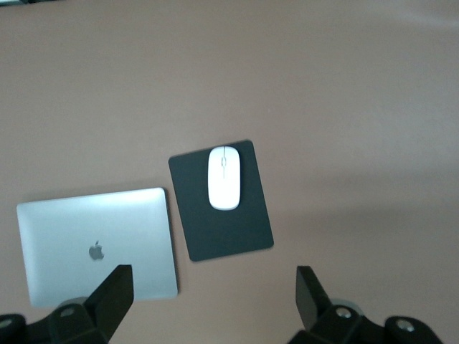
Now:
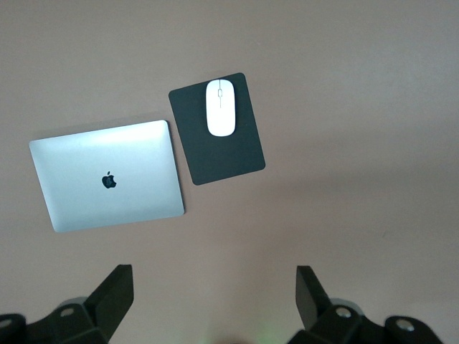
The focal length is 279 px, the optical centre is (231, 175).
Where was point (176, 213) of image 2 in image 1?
[169, 293]
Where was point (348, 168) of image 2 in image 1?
[373, 251]
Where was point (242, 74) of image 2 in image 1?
[250, 142]
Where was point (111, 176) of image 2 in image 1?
[99, 247]
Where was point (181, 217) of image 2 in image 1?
[173, 298]
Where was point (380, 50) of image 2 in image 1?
[406, 119]
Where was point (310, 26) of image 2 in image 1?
[325, 93]
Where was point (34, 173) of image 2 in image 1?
[18, 238]
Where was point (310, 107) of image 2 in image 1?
[327, 180]
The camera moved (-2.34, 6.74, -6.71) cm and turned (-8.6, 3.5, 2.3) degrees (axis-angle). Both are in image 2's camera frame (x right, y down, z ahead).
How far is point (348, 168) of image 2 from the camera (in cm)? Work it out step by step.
Match in image 1: (373, 251)
Lens distortion: small
Without the rotation = (373, 251) rotated by (8.6, -3.5, -2.3) degrees = (351, 201)
Disparity in y = 201 - 168 = 33 px
Pixels from centre = 201 - 175 = 26 px
Depth = (focal length * move down - pixels from centre * move ahead) / disparity = (279 * 6.74 - 26 * (-6.71)) / 33 = (1880.46 - (-174.46)) / 33 = 2054.92 / 33 = 62.3 cm
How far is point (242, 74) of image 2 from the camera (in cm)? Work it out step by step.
Match in image 1: (250, 142)
Lens distortion: small
Without the rotation = (250, 142) rotated by (8.6, -3.5, -2.3) degrees = (231, 98)
Disparity in y = 98 - 74 = 24 px
Pixels from centre = 98 - 175 = -77 px
Depth = (focal length * move down - pixels from centre * move ahead) / disparity = (279 * 6.74 - (-77) * (-6.71)) / 24 = (1880.46 - 516.67) / 24 = 1363.79 / 24 = 56.8 cm
